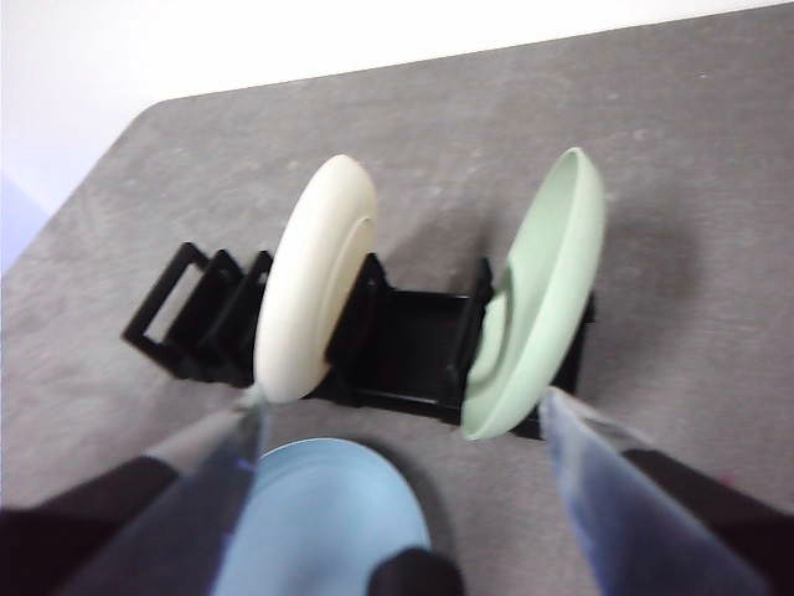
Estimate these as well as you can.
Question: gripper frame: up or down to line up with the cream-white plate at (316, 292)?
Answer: down

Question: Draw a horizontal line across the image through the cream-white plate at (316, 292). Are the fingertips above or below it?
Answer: below

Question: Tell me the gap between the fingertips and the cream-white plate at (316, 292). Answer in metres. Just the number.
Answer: 0.232

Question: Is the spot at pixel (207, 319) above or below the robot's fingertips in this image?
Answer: above

